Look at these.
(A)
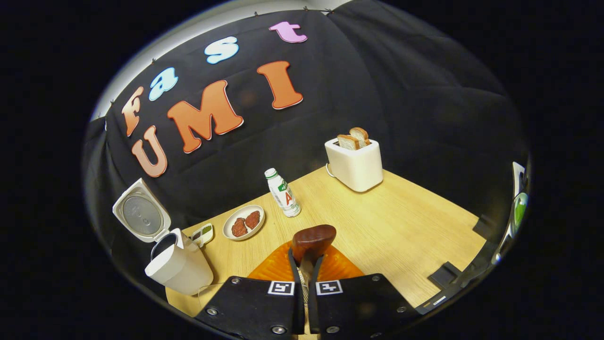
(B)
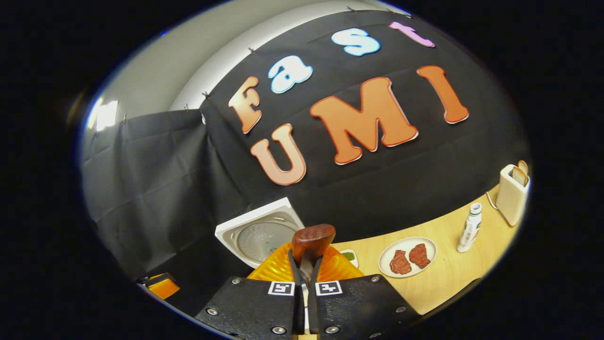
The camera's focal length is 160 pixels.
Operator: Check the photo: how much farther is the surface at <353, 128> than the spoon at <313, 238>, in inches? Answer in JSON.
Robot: {"result_in": 18.8}
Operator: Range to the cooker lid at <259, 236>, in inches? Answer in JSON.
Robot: {"result_in": 13.2}
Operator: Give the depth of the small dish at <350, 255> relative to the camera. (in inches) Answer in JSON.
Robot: {"result_in": 20.6}
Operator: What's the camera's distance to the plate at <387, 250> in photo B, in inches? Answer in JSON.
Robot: {"result_in": 17.0}
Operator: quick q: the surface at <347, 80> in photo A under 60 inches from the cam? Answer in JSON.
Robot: {"result": true}
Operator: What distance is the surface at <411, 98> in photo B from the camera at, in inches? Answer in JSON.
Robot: {"result_in": 16.7}
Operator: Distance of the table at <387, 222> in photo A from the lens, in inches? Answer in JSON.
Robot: {"result_in": 13.0}
